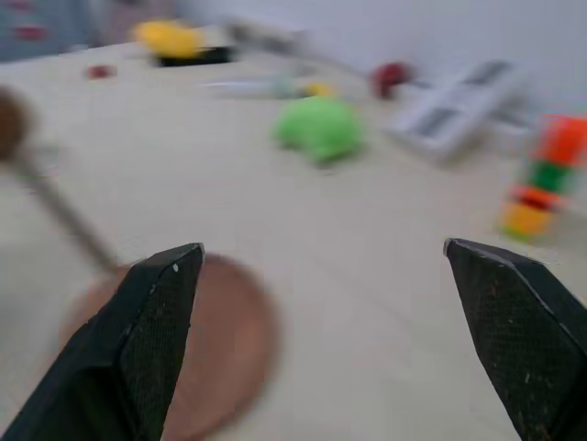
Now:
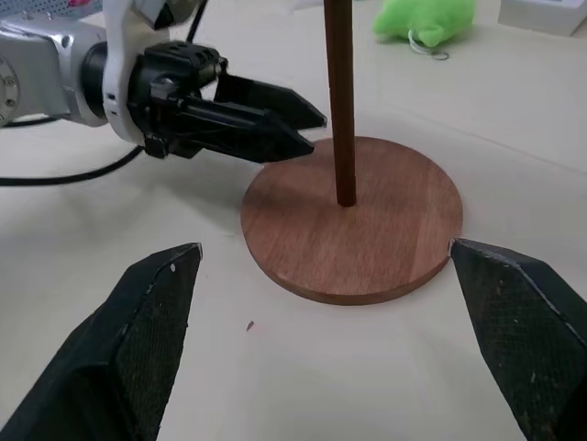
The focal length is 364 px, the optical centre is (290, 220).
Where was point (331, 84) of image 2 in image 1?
moved
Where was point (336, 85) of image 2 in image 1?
moved
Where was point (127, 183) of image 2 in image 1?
out of view
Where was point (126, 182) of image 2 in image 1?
out of view
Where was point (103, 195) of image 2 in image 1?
out of view
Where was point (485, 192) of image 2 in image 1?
[314, 331]
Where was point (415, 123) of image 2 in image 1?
[277, 243]
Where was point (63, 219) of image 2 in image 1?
out of view
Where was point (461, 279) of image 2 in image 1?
on the gripper
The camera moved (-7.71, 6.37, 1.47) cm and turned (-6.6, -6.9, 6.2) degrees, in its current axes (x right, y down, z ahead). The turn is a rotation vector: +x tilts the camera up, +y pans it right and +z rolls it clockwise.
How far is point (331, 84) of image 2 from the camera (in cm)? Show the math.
Match in image 1: it moved, so can't triangulate
Depth by eye ≈ 17.7 cm
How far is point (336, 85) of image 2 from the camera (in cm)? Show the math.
Match in image 1: it moved, so can't triangulate
Depth by eye ≈ 17.5 cm
